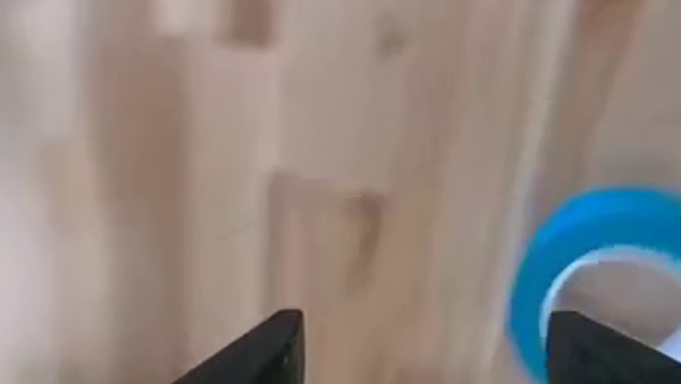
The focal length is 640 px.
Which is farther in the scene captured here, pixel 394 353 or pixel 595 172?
pixel 394 353

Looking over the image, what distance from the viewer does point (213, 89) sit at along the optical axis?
0.219m

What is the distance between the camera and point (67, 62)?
24.0 centimetres

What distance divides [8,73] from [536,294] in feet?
0.693

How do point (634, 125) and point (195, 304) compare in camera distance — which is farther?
point (195, 304)

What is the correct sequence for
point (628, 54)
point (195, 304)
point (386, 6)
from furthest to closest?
point (195, 304)
point (386, 6)
point (628, 54)

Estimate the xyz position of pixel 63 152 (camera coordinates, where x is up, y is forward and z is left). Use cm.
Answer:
(1.5, 25.3, 10.7)

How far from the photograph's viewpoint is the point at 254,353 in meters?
0.086

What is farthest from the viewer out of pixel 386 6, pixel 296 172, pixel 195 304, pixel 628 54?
pixel 195 304

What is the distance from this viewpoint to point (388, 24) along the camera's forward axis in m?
0.190

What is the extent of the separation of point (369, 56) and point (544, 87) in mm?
52

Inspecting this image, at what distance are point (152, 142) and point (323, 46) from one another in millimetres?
77

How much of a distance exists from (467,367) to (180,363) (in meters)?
0.121

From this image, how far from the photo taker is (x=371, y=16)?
19.1 cm

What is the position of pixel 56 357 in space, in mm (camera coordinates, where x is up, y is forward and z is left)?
(-76, 290, 130)

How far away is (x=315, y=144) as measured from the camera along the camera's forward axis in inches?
8.26

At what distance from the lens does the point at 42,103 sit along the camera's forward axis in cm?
25.0

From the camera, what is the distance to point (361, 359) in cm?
22.6

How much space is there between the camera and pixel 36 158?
0.260 meters

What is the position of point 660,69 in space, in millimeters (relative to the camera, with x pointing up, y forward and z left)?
(32, 165, -83)

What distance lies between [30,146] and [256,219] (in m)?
0.103

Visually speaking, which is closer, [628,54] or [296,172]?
[628,54]

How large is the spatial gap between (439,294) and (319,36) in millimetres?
90
